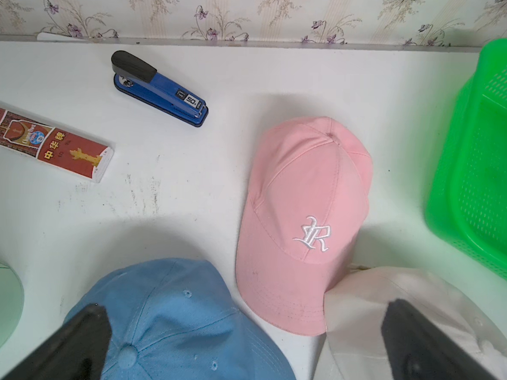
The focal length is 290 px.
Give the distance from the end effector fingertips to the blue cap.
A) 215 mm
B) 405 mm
A) 215 mm
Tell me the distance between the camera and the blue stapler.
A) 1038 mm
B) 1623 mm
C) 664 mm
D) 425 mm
D) 425 mm
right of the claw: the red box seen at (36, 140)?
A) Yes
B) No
B) No
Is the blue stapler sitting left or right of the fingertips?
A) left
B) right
A) left
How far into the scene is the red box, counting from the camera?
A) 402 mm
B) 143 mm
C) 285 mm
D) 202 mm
A) 402 mm
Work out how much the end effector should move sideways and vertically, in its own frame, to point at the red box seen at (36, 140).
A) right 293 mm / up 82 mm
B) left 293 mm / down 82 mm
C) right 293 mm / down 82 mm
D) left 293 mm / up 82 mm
B) left 293 mm / down 82 mm
